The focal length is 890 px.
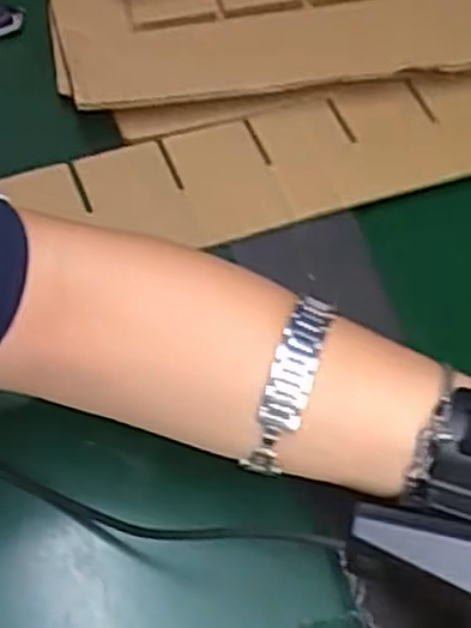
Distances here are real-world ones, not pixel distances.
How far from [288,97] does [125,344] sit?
10.63 inches

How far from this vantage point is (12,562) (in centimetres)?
41.7

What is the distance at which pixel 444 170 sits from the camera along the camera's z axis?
1.859 ft

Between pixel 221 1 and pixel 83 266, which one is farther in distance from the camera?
pixel 221 1

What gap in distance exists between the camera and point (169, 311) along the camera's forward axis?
35.6 cm

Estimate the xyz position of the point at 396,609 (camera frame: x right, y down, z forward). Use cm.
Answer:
(7.7, 14.2, 42.3)

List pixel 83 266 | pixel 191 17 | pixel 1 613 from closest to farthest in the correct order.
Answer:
pixel 83 266 → pixel 1 613 → pixel 191 17

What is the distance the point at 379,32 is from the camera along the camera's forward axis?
0.59m

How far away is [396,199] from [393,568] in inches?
10.31

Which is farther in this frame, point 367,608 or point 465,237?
point 465,237

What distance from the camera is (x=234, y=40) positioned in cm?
56.6

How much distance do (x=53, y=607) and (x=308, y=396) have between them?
0.544 feet

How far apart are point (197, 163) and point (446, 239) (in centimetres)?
16.1

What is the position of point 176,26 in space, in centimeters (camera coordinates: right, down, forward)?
(-3.7, -17.2, 56.2)

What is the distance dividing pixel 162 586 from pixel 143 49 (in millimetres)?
325

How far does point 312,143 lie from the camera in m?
0.57

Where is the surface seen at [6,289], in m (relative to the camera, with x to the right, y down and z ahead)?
(-0.091, -0.010, 0.351)

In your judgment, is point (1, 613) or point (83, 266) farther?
point (1, 613)

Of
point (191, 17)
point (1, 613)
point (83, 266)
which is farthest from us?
point (191, 17)

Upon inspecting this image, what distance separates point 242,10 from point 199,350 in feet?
0.98

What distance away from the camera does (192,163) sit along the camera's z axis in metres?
0.56

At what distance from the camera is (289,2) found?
1.906ft

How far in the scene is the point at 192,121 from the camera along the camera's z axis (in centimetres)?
56.1
